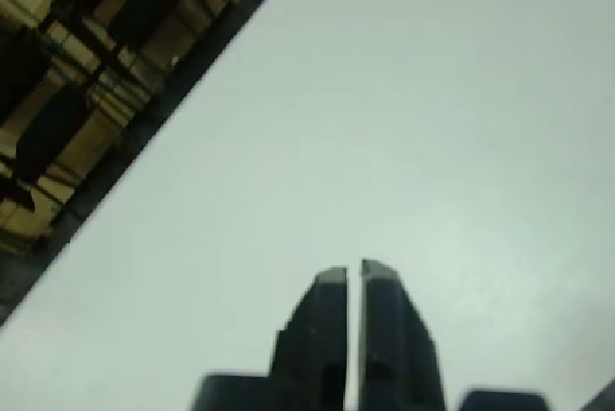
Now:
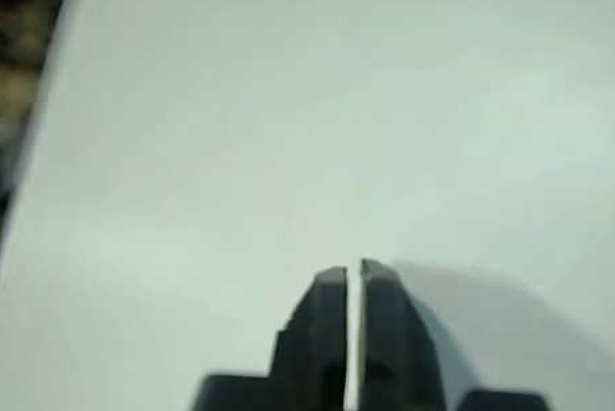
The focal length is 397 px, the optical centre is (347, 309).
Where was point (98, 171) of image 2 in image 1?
out of view
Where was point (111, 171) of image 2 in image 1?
out of view
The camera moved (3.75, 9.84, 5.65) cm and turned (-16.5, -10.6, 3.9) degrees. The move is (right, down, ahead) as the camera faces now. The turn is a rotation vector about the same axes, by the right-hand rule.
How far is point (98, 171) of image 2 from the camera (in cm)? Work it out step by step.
Same point in image 1: out of view, so can't triangulate
Depth ≈ 28.0 cm
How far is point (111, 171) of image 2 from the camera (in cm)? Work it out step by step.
Same point in image 1: out of view, so can't triangulate
Depth ≈ 26.6 cm
